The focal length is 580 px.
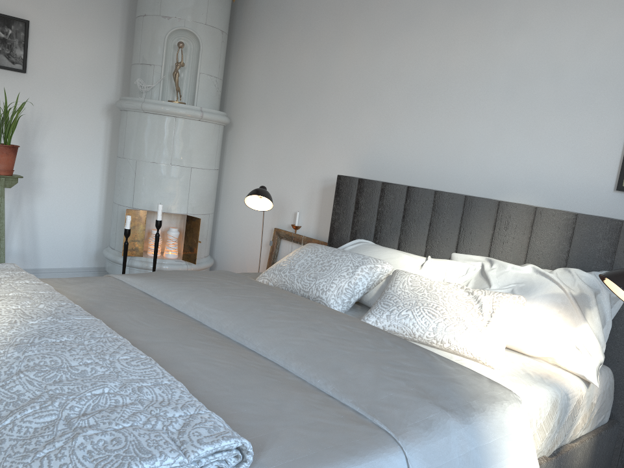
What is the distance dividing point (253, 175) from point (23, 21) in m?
1.75

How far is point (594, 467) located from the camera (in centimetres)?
202

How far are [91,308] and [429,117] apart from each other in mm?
1934

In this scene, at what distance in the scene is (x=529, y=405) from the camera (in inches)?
65.0

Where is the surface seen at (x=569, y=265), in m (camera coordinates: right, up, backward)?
(1.01, -0.13, -2.27)

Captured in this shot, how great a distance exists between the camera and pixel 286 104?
3.81 m

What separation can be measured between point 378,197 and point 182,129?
1.49 meters

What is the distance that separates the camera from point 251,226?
13.4ft

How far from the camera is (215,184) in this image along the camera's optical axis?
4084 millimetres

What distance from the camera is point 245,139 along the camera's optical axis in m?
4.14

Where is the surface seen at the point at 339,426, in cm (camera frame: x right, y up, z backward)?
(6, -43, -127)

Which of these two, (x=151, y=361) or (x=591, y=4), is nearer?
(x=151, y=361)

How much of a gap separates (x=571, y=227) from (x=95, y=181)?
3.27 m

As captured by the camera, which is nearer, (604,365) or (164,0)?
(604,365)

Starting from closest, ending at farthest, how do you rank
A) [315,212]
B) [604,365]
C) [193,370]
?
[193,370], [604,365], [315,212]

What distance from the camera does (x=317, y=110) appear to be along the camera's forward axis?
11.8 ft

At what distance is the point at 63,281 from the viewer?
2139 mm

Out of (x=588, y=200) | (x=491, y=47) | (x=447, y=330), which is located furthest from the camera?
(x=491, y=47)

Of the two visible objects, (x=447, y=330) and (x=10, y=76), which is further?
(x=10, y=76)

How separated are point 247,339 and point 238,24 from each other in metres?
3.15

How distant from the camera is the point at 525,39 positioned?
259 cm

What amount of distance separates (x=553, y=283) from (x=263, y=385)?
49.0 inches

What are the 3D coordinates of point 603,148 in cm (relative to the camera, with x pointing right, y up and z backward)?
(117, 34, -234)
